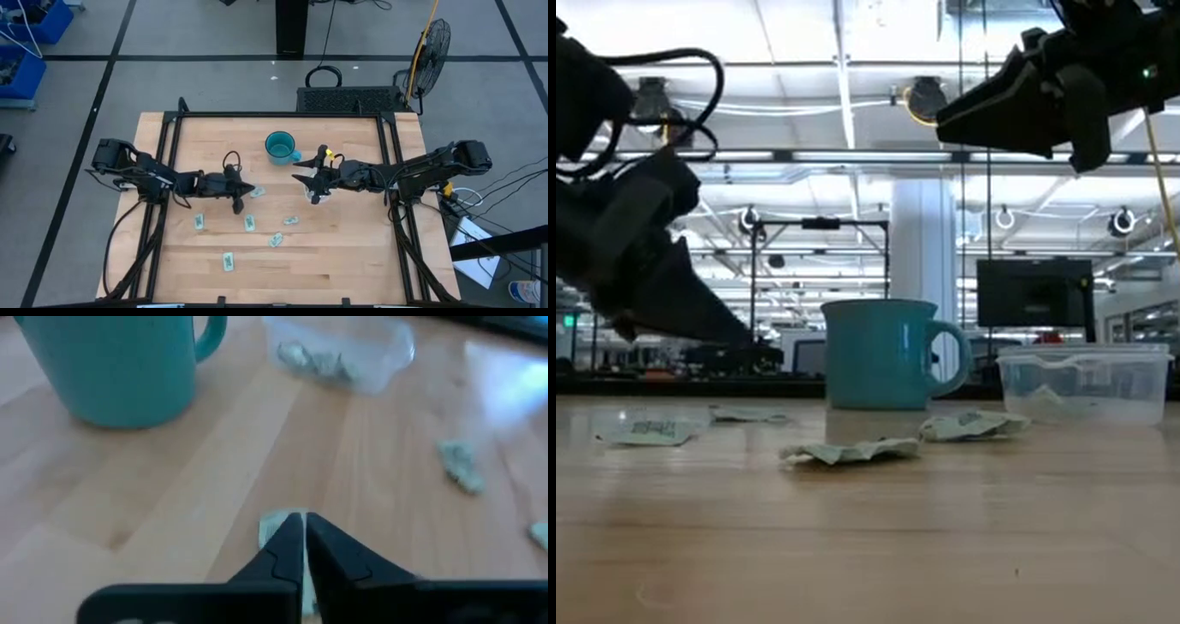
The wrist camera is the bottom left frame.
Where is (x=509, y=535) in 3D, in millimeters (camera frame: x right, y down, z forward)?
(161, 43, 189)

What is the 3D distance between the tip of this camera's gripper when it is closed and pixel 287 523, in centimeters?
1.6

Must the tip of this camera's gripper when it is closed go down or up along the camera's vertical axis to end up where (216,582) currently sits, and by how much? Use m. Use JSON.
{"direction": "down", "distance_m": 0.038}

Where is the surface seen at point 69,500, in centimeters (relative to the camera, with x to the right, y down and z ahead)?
(-11.9, 1.6, 15.7)

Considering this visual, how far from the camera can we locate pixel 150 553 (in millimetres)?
144

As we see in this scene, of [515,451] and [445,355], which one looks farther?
[445,355]

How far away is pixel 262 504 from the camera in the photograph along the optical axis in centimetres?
17.6

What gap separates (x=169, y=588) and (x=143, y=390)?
0.174 m

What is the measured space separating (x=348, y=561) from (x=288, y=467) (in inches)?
5.36

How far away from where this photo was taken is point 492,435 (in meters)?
0.268

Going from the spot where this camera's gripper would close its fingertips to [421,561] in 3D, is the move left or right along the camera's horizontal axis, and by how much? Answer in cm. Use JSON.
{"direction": "right", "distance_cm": 7.7}

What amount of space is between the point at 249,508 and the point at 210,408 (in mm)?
104

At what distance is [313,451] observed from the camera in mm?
215

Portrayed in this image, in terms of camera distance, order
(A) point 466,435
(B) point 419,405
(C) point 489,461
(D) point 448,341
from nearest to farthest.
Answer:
(C) point 489,461 → (A) point 466,435 → (B) point 419,405 → (D) point 448,341

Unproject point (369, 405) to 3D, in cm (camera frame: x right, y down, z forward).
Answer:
(9.1, -6.6, 27.0)

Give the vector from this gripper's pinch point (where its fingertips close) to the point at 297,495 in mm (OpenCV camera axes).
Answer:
(4, -4, 75)

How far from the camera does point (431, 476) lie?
21.6cm

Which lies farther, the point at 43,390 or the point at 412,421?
the point at 412,421

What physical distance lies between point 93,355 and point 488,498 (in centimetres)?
28.1

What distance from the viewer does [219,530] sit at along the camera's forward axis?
0.159 m

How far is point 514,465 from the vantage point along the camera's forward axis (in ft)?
0.792

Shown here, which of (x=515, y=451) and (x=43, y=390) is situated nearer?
(x=43, y=390)

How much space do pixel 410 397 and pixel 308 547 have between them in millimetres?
260

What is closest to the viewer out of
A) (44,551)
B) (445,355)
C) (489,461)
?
(44,551)

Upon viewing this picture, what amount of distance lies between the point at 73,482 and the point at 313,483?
0.496 ft

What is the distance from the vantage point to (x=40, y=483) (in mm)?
162

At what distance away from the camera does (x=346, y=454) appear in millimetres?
218
